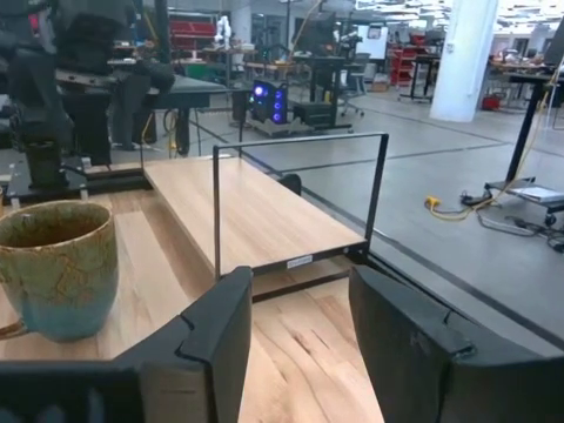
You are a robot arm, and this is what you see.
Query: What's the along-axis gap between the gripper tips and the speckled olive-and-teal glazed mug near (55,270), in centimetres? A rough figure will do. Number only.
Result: 18
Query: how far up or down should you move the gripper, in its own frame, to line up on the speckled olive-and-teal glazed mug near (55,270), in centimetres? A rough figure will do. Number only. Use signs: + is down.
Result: 10
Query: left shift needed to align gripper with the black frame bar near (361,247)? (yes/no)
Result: no
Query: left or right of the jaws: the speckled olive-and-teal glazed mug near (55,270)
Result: left
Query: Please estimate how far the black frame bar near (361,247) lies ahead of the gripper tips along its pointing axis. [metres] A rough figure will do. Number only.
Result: 0.34
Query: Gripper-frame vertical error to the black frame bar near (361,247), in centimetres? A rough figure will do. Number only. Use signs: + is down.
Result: 16
